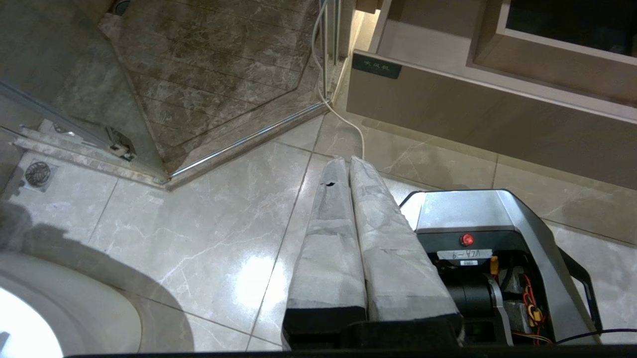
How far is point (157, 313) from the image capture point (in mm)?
921

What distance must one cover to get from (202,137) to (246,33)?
0.418m

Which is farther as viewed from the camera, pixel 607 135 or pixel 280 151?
pixel 280 151

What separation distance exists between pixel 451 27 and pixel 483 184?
488 millimetres

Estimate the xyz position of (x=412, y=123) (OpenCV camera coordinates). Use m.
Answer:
(0.245, -0.154, 0.825)

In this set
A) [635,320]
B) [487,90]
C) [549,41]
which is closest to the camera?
[487,90]

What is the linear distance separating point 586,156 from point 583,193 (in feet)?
1.263

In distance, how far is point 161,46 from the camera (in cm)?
112.0

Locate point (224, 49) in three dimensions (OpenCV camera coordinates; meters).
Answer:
(-0.325, -0.467, 1.120)

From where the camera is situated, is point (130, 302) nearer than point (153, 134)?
Yes

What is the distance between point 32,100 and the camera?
0.533 m

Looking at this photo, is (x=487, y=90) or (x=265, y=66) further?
(x=265, y=66)

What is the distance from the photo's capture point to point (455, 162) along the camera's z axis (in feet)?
3.429

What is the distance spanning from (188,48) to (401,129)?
0.788 meters

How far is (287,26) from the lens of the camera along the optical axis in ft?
3.770

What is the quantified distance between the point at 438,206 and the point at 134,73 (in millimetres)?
1060

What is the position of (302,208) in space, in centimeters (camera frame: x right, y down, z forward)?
(-4.7, 8.0, 99.3)

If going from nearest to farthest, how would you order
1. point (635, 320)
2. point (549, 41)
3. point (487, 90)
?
1. point (487, 90)
2. point (549, 41)
3. point (635, 320)

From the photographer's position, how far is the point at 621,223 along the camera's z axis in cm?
100.4

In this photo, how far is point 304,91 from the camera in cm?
108.0

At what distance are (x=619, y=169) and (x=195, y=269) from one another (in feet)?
3.693

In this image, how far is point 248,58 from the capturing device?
3.641 ft

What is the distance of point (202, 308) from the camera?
3.031 feet
